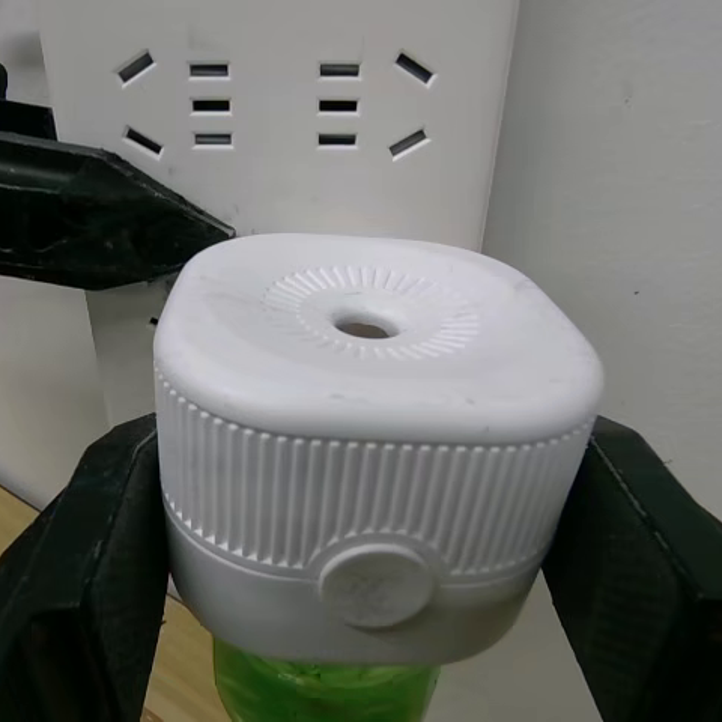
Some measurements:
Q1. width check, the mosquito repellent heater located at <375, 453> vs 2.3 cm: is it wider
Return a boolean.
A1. true

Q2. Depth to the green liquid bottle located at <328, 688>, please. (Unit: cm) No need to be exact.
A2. 9 cm

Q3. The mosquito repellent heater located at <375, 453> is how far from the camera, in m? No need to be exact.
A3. 0.06 m

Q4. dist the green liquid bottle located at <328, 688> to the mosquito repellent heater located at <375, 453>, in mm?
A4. 46 mm

